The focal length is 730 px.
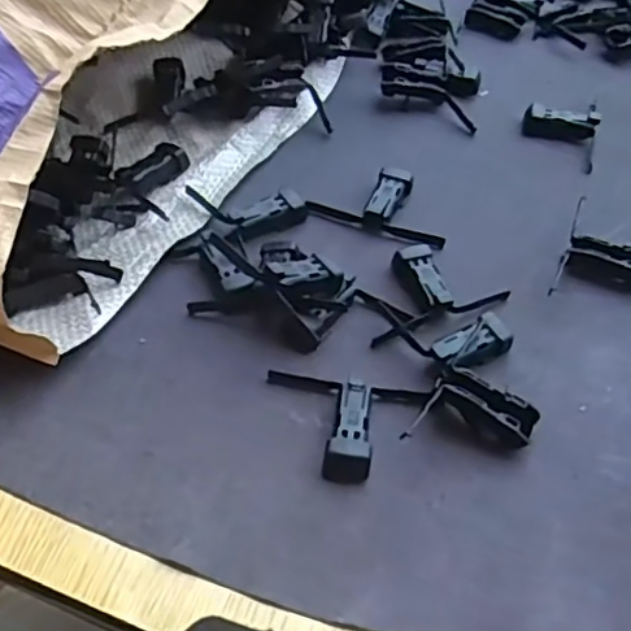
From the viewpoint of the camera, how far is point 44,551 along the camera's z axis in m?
0.30

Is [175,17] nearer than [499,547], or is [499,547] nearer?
[499,547]

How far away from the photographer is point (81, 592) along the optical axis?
0.29 meters

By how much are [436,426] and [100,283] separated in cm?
18.8

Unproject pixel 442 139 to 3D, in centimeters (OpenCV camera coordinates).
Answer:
(8.6, -12.0, 49.9)

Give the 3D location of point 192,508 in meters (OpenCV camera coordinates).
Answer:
(-0.053, 0.082, 0.313)

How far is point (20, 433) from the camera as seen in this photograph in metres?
0.34

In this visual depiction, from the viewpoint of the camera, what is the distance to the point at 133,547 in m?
0.30

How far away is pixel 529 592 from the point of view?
0.970 feet

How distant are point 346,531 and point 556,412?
0.12 metres

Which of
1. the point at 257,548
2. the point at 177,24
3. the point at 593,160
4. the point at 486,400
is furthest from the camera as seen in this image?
the point at 593,160

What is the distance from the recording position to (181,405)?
1.143 feet

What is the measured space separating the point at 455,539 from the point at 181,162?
27.1 cm

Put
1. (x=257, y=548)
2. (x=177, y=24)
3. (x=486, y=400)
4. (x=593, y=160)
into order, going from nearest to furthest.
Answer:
(x=257, y=548), (x=486, y=400), (x=177, y=24), (x=593, y=160)

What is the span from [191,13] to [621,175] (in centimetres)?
28.5

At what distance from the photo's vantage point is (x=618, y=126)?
508 mm

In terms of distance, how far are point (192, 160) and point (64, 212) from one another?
0.10 metres

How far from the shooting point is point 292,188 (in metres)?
0.44

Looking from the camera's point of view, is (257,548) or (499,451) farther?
(499,451)

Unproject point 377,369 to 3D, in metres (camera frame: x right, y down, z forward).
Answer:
(0.031, 0.027, 0.366)

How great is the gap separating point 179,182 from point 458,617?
0.29 metres

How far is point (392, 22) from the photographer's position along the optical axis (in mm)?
570
